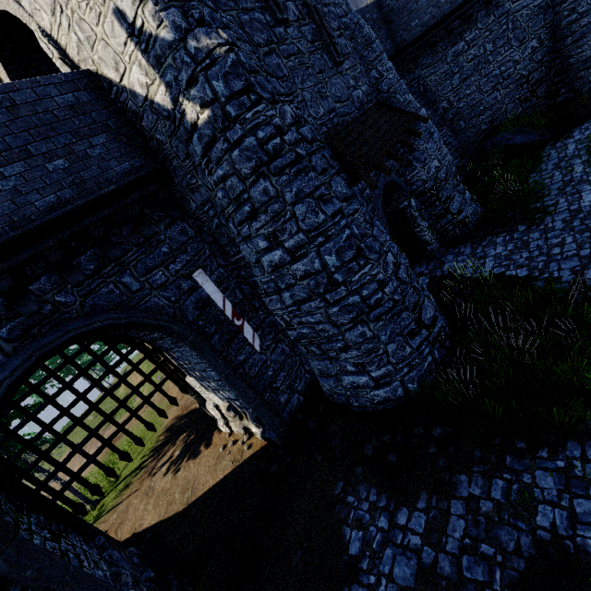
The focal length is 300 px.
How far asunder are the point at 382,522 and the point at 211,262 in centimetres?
766

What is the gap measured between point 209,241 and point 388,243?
17.2 feet

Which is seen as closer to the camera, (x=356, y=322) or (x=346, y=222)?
(x=346, y=222)

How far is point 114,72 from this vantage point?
681 cm

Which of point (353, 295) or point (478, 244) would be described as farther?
point (478, 244)

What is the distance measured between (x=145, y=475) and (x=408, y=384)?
12572 millimetres

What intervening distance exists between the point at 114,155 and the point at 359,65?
934 cm

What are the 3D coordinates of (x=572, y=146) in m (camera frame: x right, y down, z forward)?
(12.64, -6.82, 13.51)

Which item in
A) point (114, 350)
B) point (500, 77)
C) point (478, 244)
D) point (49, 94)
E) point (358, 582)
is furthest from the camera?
point (500, 77)

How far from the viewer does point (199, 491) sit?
1042 cm

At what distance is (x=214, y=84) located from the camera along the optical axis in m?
5.86

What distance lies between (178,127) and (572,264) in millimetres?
10996

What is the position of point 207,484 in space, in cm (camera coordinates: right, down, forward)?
(-312, 669, 1047)

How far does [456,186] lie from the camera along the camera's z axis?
13336mm

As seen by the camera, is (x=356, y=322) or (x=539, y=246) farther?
(x=539, y=246)

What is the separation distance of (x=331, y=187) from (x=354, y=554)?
7.70 m

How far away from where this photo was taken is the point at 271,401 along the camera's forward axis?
952 centimetres

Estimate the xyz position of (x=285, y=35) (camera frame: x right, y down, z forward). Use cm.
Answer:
(-26, -709, 806)

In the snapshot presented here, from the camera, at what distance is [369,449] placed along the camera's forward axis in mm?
7312

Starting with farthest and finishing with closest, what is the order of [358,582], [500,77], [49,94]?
1. [500,77]
2. [49,94]
3. [358,582]

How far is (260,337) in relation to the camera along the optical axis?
31.8 ft

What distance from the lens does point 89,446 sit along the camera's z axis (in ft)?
85.4

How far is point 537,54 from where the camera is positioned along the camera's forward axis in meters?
16.2
